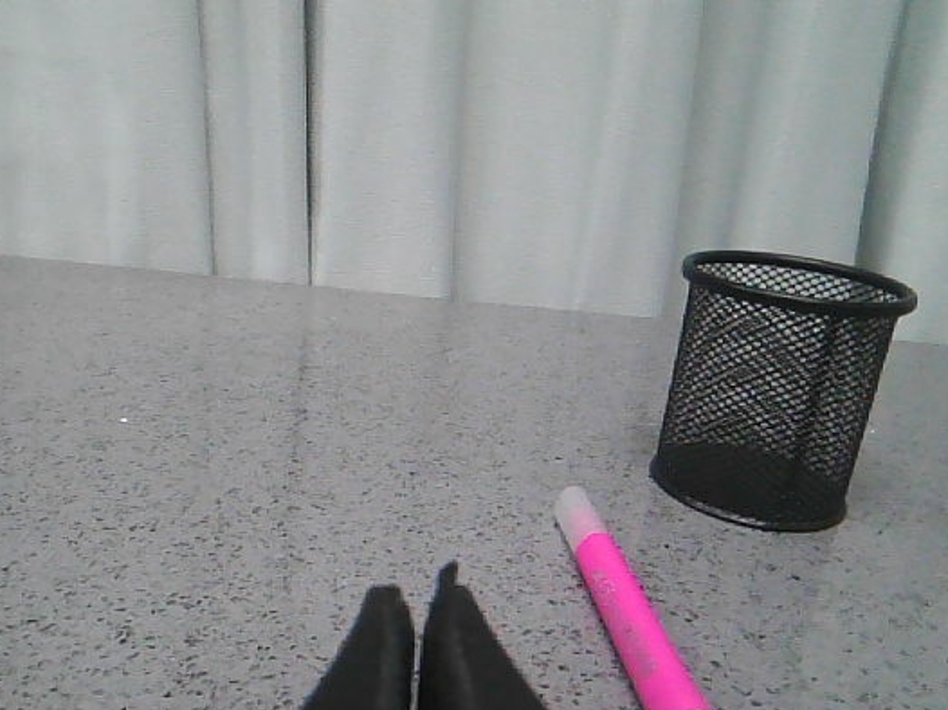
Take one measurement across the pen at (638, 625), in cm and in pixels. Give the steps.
Actual size ≈ 1.6 cm
Edge pixels: (609, 639), (658, 616)
Size in the image = sqrt((658 - 609)^2 + (639 - 616)^2) = 54 px
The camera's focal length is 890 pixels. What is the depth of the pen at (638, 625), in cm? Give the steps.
Depth = focal length * actual size / size in the image = 890 * 1.6 / 54 = 26.4 cm
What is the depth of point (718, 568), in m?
0.327
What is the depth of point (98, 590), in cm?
28.2
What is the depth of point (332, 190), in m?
0.627
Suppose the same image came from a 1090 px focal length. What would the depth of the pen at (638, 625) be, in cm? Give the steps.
Depth = focal length * actual size / size in the image = 1090 * 1.6 / 54 = 32.3 cm
